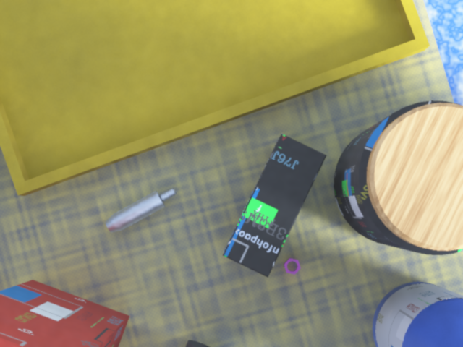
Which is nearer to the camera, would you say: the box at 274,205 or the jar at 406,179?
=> It looks like the jar is nearer.
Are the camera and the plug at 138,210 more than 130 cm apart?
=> No.
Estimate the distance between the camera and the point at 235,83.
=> 61.1 cm, roughly.
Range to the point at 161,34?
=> Roughly 61.2 cm from the viewpoint.
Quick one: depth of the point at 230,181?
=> Roughly 61.1 cm from the viewpoint.
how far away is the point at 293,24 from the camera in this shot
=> The depth is 61.2 cm.
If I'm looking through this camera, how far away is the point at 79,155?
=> Looks like 61.0 cm.
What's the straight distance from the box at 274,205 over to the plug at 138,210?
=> I'd say 10.7 cm.
